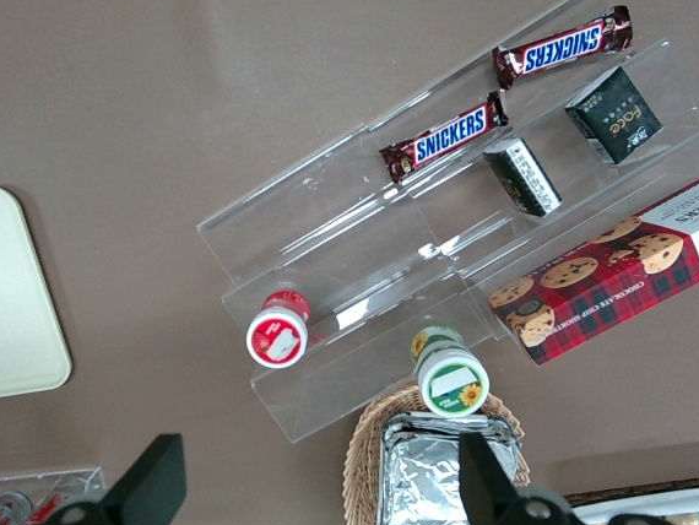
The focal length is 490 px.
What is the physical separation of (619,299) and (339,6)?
402 millimetres

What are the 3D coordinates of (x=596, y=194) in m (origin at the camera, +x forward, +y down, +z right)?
(0.562, -0.079, 0.286)

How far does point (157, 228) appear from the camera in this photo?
574 mm

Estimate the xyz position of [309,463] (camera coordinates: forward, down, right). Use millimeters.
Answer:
(648, 269, -53)

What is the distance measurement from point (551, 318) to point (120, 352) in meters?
0.504

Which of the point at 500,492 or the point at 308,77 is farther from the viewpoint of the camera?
the point at 308,77

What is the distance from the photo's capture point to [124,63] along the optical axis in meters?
0.537

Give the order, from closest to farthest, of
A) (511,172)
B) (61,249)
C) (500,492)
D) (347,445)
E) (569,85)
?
(500,492)
(511,172)
(569,85)
(61,249)
(347,445)

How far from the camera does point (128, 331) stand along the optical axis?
23.78 inches

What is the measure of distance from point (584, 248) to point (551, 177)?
0.415ft

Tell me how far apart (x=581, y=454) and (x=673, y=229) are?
0.380 metres

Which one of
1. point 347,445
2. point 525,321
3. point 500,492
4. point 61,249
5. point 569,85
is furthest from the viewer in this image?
point 347,445

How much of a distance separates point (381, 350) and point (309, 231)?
6.71 inches

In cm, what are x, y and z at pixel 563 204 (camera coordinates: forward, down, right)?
(56.8, -6.8, 25.0)

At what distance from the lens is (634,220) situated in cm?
46.2

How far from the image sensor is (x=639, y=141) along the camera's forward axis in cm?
44.0

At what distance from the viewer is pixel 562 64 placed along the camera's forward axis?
52.0 centimetres

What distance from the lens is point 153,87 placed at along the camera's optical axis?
1.777 ft

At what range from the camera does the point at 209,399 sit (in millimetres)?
626

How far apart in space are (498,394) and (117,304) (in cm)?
48.8

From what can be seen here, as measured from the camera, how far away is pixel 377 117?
0.547 meters

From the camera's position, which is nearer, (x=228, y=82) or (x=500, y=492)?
(x=500, y=492)

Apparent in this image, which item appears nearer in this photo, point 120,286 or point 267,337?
point 267,337
